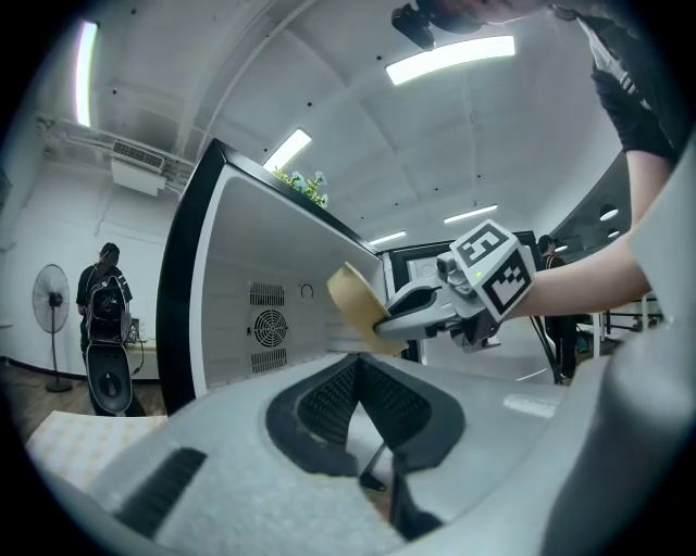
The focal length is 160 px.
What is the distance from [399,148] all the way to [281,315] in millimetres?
3350

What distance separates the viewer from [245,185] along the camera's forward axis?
0.430 feet

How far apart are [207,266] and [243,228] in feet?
0.422

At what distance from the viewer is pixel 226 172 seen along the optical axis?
108 mm

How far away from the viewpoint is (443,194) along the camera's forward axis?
356.1cm

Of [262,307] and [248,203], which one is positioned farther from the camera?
[262,307]

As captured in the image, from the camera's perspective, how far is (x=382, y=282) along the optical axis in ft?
1.347

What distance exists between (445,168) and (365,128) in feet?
6.309

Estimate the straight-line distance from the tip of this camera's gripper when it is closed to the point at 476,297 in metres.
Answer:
0.132

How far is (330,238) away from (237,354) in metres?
0.277

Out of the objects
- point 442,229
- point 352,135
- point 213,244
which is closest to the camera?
point 213,244

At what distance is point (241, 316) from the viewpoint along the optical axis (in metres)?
0.283

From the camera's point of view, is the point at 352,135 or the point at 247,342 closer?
the point at 247,342

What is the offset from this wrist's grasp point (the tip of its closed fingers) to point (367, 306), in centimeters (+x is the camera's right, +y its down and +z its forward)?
(1.3, -1.6, 8.8)

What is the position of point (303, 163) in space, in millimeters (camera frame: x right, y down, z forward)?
(-865, -2117, 2651)

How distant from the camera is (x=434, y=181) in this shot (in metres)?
3.236

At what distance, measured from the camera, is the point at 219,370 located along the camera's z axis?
0.217 meters

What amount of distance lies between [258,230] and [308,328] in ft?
0.999

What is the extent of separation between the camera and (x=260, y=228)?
0.672 feet

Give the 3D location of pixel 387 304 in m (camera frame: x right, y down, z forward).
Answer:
(0.056, 0.042, 0.239)

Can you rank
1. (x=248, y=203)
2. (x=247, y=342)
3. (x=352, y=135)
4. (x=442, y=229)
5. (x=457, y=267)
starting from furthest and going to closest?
(x=442, y=229) > (x=352, y=135) > (x=247, y=342) > (x=457, y=267) > (x=248, y=203)

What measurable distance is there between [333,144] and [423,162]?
70.63 inches

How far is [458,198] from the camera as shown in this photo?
11.798 feet

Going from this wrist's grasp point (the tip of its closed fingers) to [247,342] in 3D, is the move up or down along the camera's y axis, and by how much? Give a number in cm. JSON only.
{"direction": "down", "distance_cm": 7.7}

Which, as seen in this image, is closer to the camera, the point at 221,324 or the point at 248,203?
the point at 248,203

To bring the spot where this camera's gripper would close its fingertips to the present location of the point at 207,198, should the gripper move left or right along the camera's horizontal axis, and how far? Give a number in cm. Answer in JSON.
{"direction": "left", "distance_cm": 11.5}

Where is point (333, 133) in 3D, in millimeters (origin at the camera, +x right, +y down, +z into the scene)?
(-270, -2289, 2112)
